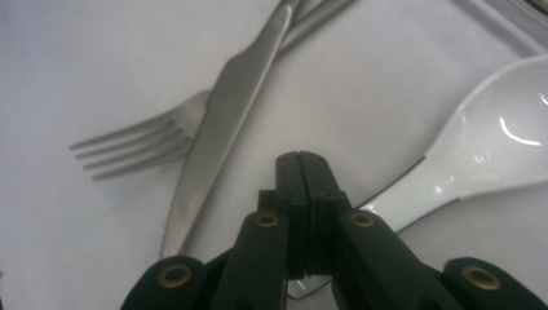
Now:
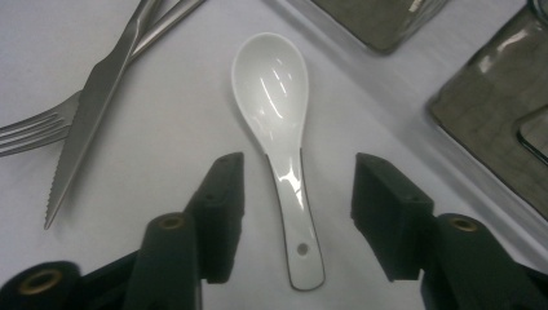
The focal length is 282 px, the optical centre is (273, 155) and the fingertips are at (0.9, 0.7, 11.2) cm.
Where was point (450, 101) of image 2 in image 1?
out of view
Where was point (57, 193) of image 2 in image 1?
[175, 230]
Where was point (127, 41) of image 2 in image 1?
[273, 32]
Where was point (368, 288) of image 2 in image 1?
out of view
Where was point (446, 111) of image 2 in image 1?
out of view
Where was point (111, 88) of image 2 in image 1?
[253, 93]
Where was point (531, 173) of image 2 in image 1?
out of view
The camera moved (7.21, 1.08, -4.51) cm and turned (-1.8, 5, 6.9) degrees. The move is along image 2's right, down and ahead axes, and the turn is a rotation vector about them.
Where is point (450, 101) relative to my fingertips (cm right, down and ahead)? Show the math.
In image 1: out of view, so can't triangulate
Depth by eye ≈ 14.5 cm
Right of the camera = (x − centre x) × depth ÷ focal length = (450 − 273) × 14.5 ÷ 282 = 9.1 cm
Down from the camera = (y − centre y) × depth ÷ focal length = (101 − 155) × 14.5 ÷ 282 = -2.8 cm
From the fingertips = (right, down, depth) − fingertips = (9.1, -2.8, 14.5) − (0.9, 0.7, 11.2) = (8.2, -3.5, 3.3) cm
Between the fingers? no
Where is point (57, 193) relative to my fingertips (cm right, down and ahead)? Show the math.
In image 1: (175, 230)
Lens distortion: small
Corrected for the turn = (175, 230) rotated by (1.8, -5, -6.9) degrees = (157, 236)
Shift in x = 157 − 57 = 100 px
Pixels from centre = 157 − 273 = -116 px
Depth = (focal length × move right − pixels from centre × move ahead) ÷ shift = (282 × 7.21 − (-116) × (-4.51)) ÷ 100 = (2033.22 − 523.16) ÷ 100 = 1510.06 ÷ 100 = 15.1 cm
Right of the camera = (x − centre x) × depth ÷ focal length = (57 − 273) × 15.1 ÷ 282 = -11.6 cm
Down from the camera = (y − centre y) × depth ÷ focal length = (193 − 155) × 15.1 ÷ 282 = 2.0 cm
From the fingertips = (right, down, depth) − fingertips = (-11.6, 2.0, 15.1) − (0.9, 0.7, 11.2) = (-12.5, 1.3, 3.9) cm
Between the fingers? no
